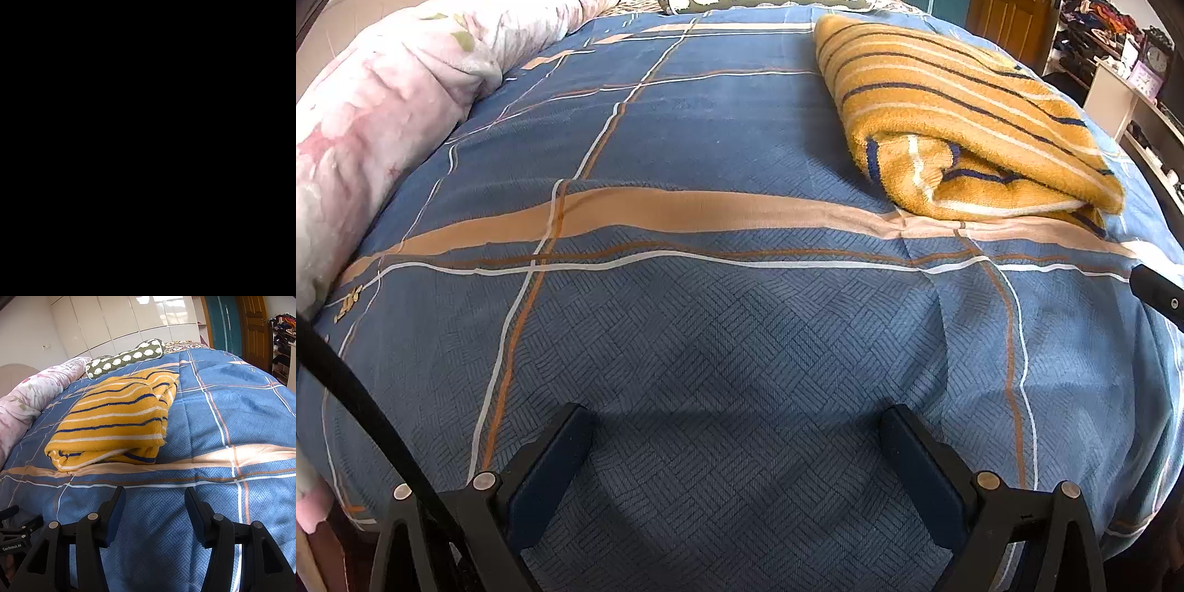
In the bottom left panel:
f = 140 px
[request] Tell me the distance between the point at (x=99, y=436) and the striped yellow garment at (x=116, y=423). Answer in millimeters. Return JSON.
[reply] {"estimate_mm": 25}
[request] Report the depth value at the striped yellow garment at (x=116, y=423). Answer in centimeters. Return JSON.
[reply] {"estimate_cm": 16.5}
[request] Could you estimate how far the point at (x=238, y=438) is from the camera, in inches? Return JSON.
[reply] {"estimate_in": 5.8}
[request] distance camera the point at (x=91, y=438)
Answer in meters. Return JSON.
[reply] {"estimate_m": 0.163}
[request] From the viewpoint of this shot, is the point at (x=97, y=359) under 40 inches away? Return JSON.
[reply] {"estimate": true}
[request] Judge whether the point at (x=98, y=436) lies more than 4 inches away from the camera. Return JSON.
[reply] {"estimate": true}
